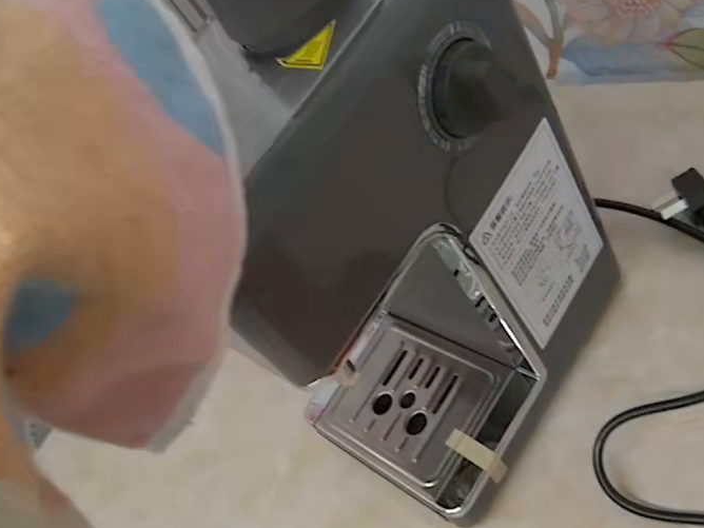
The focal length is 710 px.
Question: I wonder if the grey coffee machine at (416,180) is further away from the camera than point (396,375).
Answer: no

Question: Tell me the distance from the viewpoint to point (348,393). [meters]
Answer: 0.533 meters

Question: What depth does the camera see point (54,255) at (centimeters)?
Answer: 12.9 centimeters

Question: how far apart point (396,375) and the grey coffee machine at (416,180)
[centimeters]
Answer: 21.1 centimeters

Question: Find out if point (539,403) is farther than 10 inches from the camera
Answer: yes

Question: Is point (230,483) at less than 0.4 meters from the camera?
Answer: no

